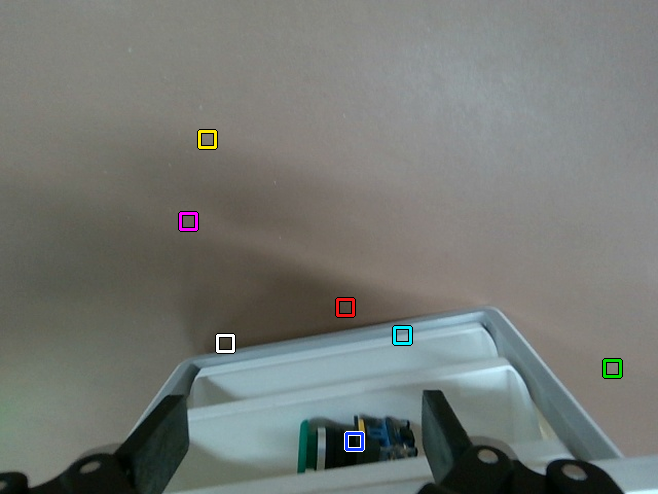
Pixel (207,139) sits 30.9cm from the camera.
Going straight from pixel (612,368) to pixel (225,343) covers 34.5cm.
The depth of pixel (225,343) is 36.6cm.
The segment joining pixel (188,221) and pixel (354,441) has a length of 21.4cm.
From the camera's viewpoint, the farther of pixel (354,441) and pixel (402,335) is pixel (402,335).
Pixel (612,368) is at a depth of 34.7cm.
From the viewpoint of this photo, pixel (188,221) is 33.1cm away.
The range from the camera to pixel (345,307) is 34.6cm.
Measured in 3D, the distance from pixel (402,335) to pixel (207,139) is 22.2cm.
